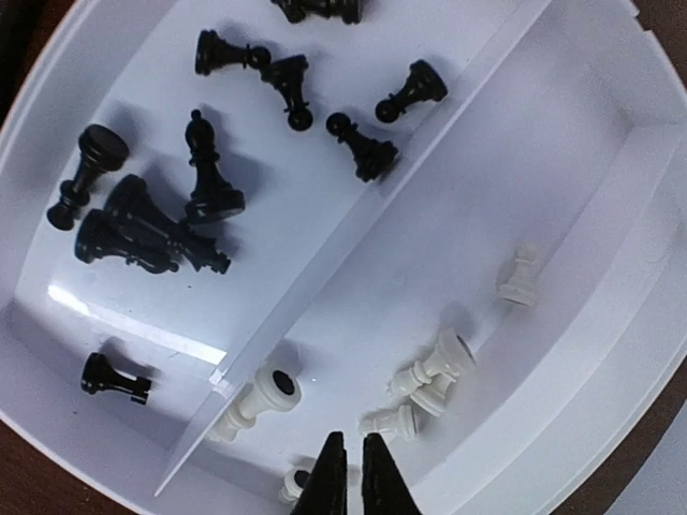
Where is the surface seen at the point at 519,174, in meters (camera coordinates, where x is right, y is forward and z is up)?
(0.067, 0.130, 0.032)

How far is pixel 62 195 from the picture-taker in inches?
3.87

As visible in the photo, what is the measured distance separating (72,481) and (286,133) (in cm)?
22.6

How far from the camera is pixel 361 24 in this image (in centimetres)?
10.9

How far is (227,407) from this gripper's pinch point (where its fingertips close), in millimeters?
56

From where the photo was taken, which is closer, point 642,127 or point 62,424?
point 62,424

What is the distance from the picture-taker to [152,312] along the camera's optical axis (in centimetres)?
12.4

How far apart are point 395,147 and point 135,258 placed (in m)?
0.095

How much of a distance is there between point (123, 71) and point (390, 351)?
5.77 inches

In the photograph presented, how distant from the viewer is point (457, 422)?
4.88 inches

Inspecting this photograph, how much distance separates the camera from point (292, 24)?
0.106 meters

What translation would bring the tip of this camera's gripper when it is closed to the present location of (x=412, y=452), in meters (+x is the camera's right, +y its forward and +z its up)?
(0.024, 0.040, -0.026)

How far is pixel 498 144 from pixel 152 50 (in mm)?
131

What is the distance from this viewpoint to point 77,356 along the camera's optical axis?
0.123 m

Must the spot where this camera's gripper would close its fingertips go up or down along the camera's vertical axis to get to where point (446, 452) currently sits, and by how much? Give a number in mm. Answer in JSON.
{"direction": "down", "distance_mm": 19}

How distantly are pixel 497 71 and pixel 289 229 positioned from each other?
0.099m

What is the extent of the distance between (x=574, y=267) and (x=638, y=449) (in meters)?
0.235

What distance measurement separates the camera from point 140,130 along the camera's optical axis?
0.352 feet

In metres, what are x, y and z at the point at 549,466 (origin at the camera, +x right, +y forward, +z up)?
(0.102, 0.144, -0.107)

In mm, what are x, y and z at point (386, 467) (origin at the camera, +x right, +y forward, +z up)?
(9, 73, -48)

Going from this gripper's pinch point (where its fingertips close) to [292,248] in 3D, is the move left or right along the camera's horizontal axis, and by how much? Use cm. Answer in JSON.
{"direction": "left", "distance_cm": 2.1}

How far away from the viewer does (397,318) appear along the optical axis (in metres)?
0.137

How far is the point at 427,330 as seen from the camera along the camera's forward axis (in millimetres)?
140
